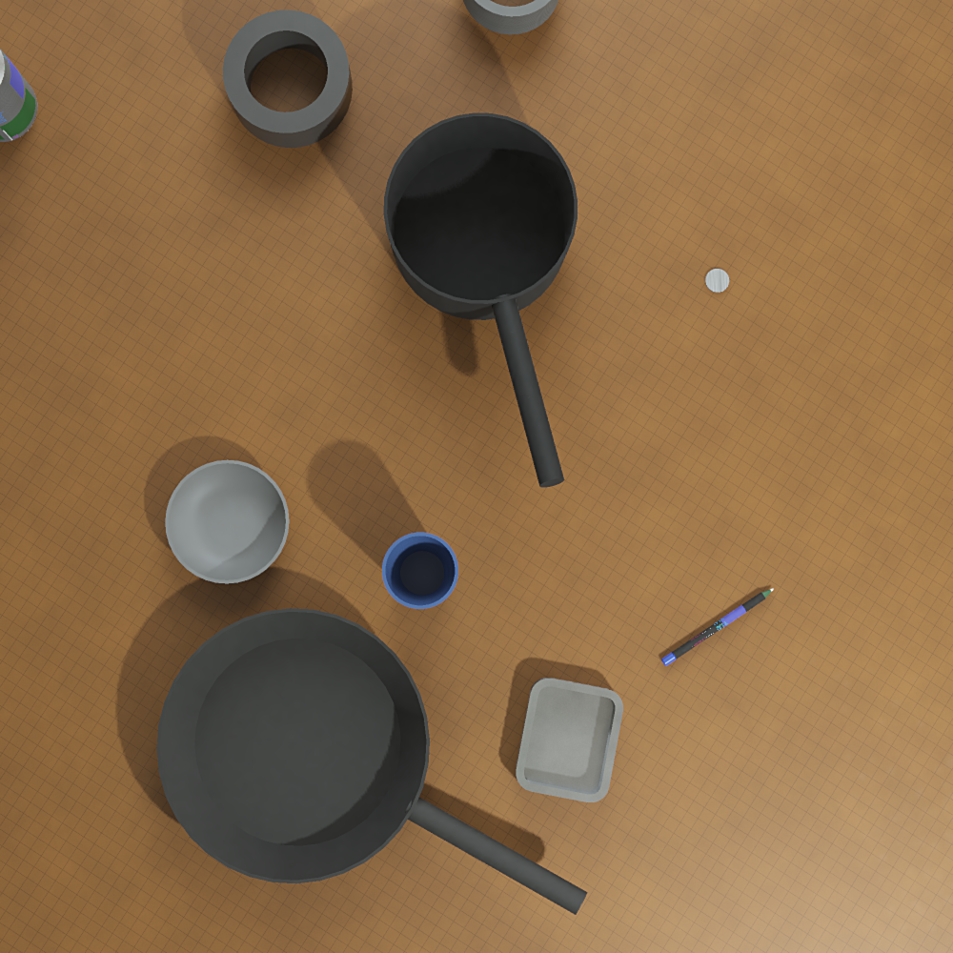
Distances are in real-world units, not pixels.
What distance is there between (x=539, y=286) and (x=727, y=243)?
0.203 m

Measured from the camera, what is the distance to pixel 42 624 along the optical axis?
5.008 feet

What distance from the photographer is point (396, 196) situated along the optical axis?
1531mm

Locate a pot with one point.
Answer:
[486, 238]

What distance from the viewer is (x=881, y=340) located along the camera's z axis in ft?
5.107

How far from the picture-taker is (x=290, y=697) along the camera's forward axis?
59.83 inches

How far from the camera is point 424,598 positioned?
59.13 inches

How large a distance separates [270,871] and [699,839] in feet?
1.264

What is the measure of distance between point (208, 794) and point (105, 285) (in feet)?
1.561

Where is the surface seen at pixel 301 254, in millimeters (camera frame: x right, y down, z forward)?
(-162, -206, 1557)

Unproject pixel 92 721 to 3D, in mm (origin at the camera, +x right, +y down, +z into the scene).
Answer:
(-347, 222, 1520)

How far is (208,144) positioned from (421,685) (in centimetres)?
54.0

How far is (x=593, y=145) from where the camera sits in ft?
5.146

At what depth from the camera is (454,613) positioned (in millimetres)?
1531

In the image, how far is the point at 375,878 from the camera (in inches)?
59.50
